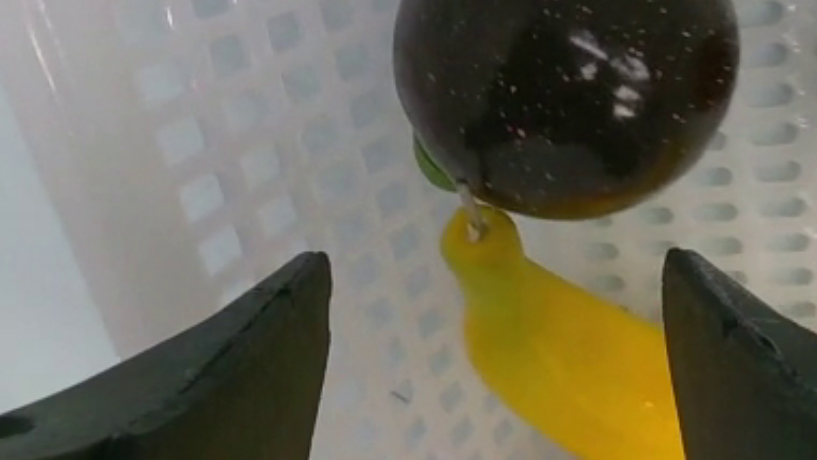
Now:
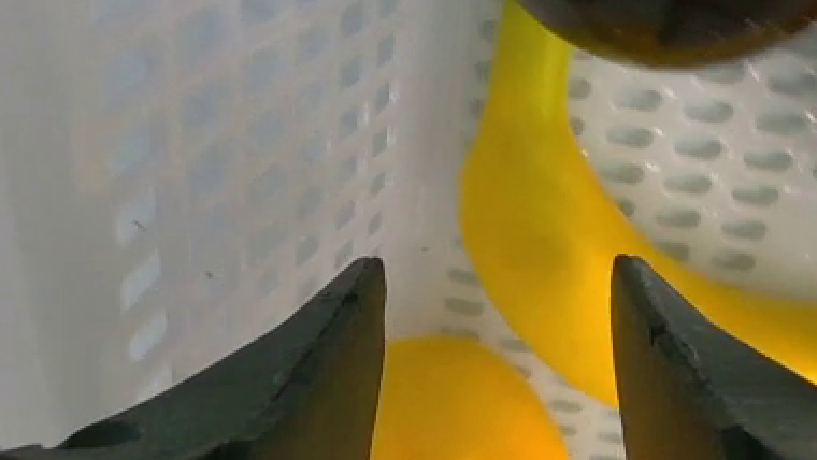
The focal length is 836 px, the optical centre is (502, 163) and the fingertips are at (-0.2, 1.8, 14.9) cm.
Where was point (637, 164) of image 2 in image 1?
[732, 235]
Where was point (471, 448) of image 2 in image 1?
out of view
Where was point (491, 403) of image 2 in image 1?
out of view
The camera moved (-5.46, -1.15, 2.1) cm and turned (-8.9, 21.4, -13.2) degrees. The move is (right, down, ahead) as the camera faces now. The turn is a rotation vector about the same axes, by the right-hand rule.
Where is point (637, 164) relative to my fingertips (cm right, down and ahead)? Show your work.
In image 1: (732, 235)
Lens distortion: small
With the camera's turn undone = (732, 235) rotated by (8.9, -21.4, 13.2) degrees = (409, 118)
Shift in x = 409 - 637 = -228 px
Pixels from centre = 409 - 502 = -93 px
Depth = (focal length * move right - pixels from centre * move ahead) / shift = (836 * (-5.46) - (-93) * 2.1) / (-228) = (-4564.56 - (-195.3)) / (-228) = -4369.26 / (-228) = 19.2 cm
Right of the camera = (x - centre x) * depth / focal length = (637 - 502) * 19.2 / 836 = 3.1 cm
Down from the camera = (y - centre y) * depth / focal length = (164 - 163) * 19.2 / 836 = 0.0 cm
From the fingertips = (right, down, depth) - fingertips = (3.1, 0.0, 19.2) - (-0.2, 1.8, 14.9) = (3.3, -1.8, 4.3) cm
Would closing now pinch that exact spot? no
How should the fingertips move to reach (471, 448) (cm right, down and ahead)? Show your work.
In image 1: out of view, so can't triangulate
Depth ~ 18.5 cm
Right of the camera = (x - centre x) * depth / focal length = (471 - 502) * 18.5 / 836 = -0.7 cm
Down from the camera = (y - centre y) * depth / focal length = (448 - 163) * 18.5 / 836 = 6.3 cm
From the fingertips = (right, down, depth) - fingertips = (-0.7, 6.3, 18.5) - (-0.2, 1.8, 14.9) = (-0.5, 4.5, 3.6) cm
Would closing now pinch that exact spot? no
